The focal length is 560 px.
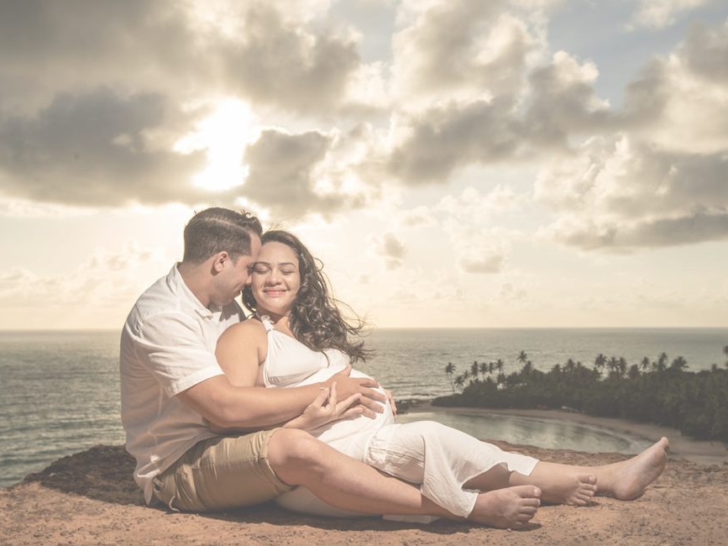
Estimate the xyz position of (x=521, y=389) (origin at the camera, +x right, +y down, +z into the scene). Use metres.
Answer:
(16.97, 12.60, 61.01)

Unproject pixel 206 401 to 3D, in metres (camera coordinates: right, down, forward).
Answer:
(-1.03, 0.85, 3.71)

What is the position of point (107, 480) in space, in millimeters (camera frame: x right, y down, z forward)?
(-2629, 2127, 5780)

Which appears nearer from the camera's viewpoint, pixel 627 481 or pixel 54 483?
pixel 627 481

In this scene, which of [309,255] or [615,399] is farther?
[615,399]

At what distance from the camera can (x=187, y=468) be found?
4.16 meters

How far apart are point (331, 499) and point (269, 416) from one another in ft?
2.46

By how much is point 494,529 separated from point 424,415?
127ft

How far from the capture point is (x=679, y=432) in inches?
1758

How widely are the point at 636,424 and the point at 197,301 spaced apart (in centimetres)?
5146

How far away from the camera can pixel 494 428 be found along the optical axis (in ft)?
151

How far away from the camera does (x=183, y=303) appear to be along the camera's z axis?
13.3ft

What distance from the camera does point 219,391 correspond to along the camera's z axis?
370 centimetres

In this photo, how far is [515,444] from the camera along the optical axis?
7.44 meters

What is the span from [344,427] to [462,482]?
3.01ft

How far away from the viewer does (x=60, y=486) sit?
542 centimetres

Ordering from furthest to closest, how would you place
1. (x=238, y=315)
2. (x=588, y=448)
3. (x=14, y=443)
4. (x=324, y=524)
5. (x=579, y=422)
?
(x=14, y=443), (x=579, y=422), (x=588, y=448), (x=238, y=315), (x=324, y=524)

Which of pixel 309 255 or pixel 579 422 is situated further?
pixel 579 422

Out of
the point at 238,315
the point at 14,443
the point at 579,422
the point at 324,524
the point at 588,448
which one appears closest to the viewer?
the point at 324,524

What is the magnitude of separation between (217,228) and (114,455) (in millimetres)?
3978

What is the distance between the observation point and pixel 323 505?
4.18 metres

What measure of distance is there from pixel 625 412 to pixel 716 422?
1321 cm

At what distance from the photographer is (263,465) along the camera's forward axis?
151 inches
